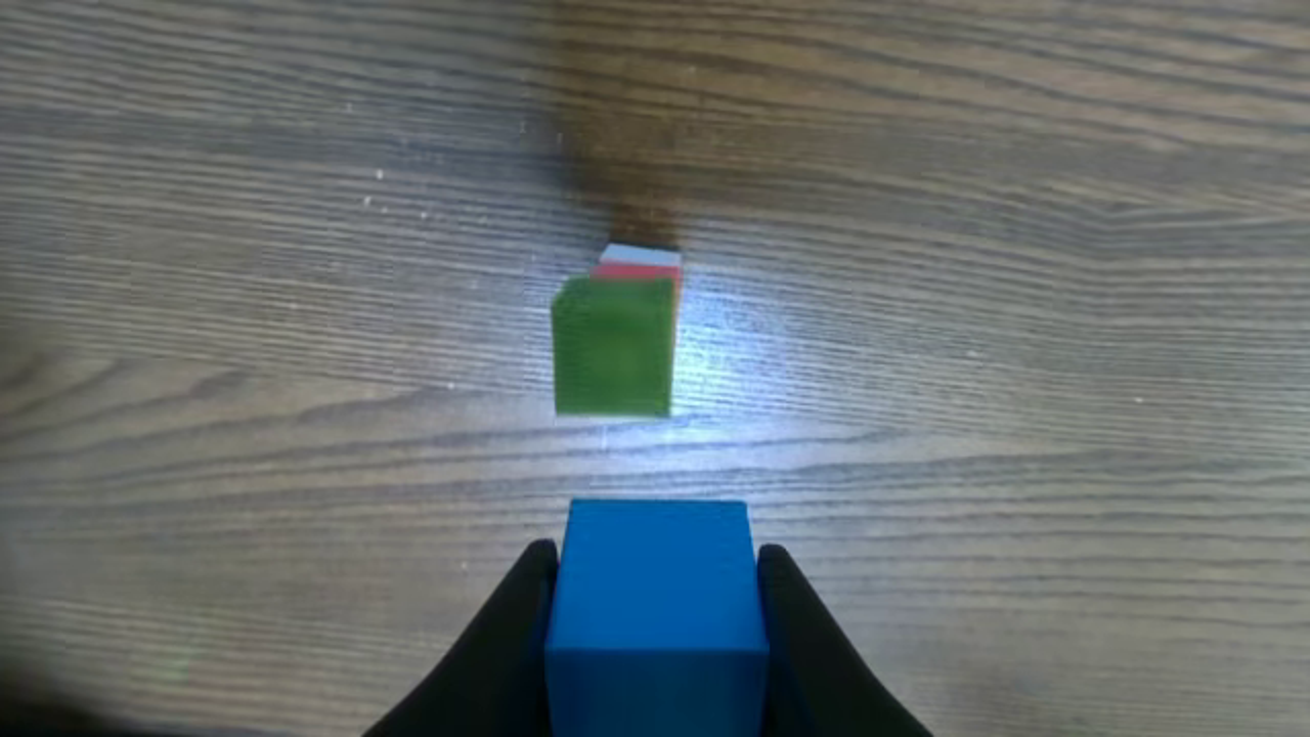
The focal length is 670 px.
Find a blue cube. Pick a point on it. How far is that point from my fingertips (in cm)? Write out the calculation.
Where the fingertips would meet: pixel (654, 582), depth ~ 9.9 cm
Blue cube: pixel (658, 645), depth ~ 7.6 cm
Forward = object depth - fingertip depth = 7.6 - 9.9 = -2.3 cm
Right of the fingertips ~ 0.0 cm
Down from the fingertips ~ 0.0 cm
Distance = sqrt(forward**2 + right**2 + down**2) = sqrt((-2.3)**2 + 0.0**2 + 0.0**2) = 2.3 cm
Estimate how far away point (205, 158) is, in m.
0.24
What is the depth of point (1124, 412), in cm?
25.0
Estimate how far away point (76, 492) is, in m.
0.28
